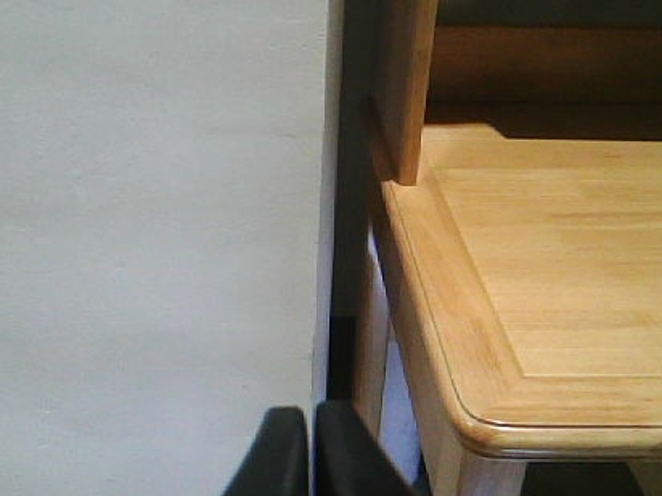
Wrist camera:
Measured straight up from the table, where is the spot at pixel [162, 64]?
10.4 centimetres
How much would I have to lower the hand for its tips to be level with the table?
19.7 centimetres
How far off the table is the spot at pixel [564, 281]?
0.0 centimetres
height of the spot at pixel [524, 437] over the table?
0.0 centimetres
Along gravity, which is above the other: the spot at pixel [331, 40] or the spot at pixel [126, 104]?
The spot at pixel [331, 40]
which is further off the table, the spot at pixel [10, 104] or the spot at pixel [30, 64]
The spot at pixel [30, 64]
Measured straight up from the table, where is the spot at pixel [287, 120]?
5.9 centimetres
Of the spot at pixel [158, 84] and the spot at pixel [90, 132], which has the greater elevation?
The spot at pixel [158, 84]
